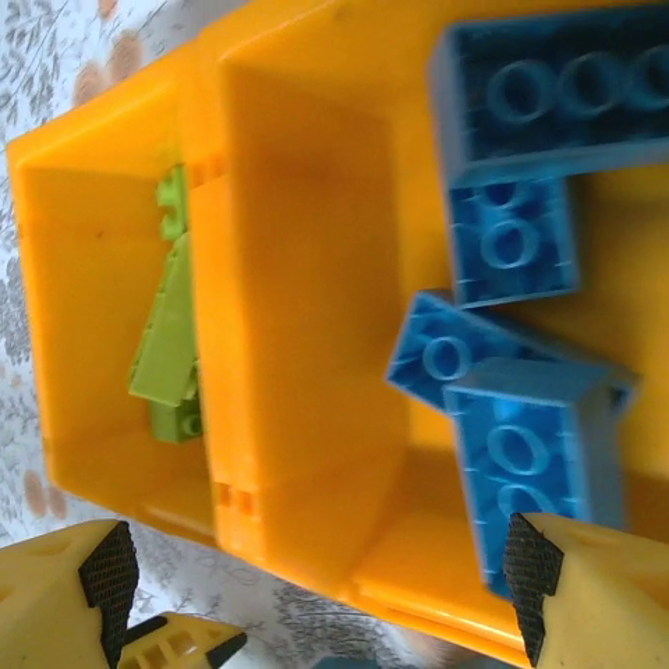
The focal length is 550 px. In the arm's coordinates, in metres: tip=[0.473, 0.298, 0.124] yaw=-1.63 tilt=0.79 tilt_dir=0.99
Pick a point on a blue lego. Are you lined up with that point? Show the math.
Blue lego: at (537, 424)
Going straight down, the gripper lands at: (467, 460)
Offset right in the image ~ 0.018 m
Offset up in the image ~ 0.013 m
Image right, in the arm's axes = (cos(yaw), sin(yaw)) = (cos(-1.63), sin(-1.63)) = (-0.059, -0.998)
Image up, in the arm's axes = (-sin(yaw), cos(yaw)) = (0.998, -0.059)
Move = offset right * image right + offset up * image up = 0.018 * (-0.059, -0.998) + 0.013 * (0.998, -0.059) = (0.012, -0.019) m
New position = tip + move = (0.473, 0.298) + (0.012, -0.019) = (0.485, 0.279) m
Length of the move = sqrt(0.012**2 + (-0.019)**2) = 0.022 m
Lined up (within 0.02 m)? 0.022 >= 0.02, so no
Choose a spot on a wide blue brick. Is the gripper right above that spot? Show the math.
Wide blue brick: at (512, 240)
Going straight down, the gripper lands at: (467, 460)
Offset right in the image ~ 0.002 m
Offset up in the image ~ 0.056 m
Image right, in the arm's axes = (cos(yaw), sin(yaw)) = (cos(-1.63), sin(-1.63)) = (-0.059, -0.998)
Image up, in the arm's axes = (-sin(yaw), cos(yaw)) = (0.998, -0.059)
Move = offset right * image right + offset up * image up = 0.002 * (-0.059, -0.998) + 0.056 * (0.998, -0.059) = (0.056, -0.005) m
New position = tip + move = (0.473, 0.298) + (0.056, -0.005) = (0.529, 0.293) m
Length of the move = sqrt(0.056**2 + (-0.005)**2) = 0.056 m
Lined up (within 0.02 m)? 0.056 >= 0.02, so no
